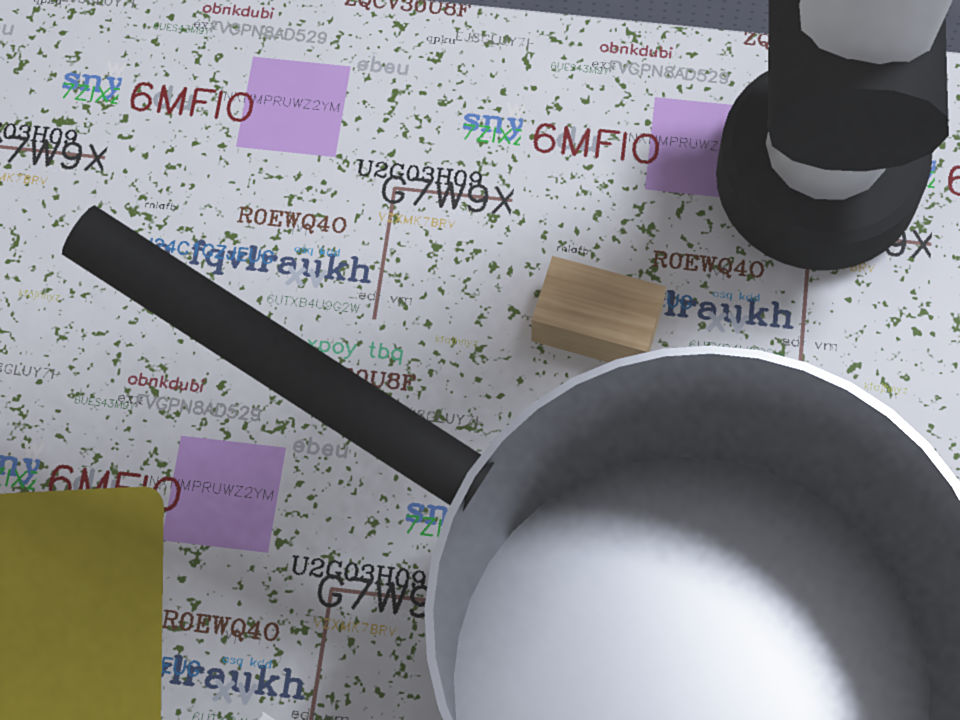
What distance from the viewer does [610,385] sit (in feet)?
2.431

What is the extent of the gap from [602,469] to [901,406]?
0.129 meters

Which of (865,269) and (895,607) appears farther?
(865,269)

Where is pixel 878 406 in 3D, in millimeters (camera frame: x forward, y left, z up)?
(719, -142, -17)

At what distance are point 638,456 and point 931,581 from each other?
12.9 centimetres

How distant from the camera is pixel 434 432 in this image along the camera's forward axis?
0.719 metres

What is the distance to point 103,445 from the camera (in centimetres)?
84.3

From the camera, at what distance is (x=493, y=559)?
817 mm

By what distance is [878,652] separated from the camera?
80.0 cm

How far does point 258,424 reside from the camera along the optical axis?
2.772 feet

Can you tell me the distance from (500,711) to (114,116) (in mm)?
318

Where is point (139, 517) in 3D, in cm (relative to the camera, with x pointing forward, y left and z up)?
(83.1, 14.0, -6.5)

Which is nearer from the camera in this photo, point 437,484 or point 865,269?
point 437,484

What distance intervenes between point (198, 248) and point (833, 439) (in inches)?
11.40

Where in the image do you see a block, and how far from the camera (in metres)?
[596,311], 0.833 metres

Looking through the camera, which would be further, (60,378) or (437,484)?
(60,378)

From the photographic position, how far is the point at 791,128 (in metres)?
0.757

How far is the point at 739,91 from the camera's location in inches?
35.25
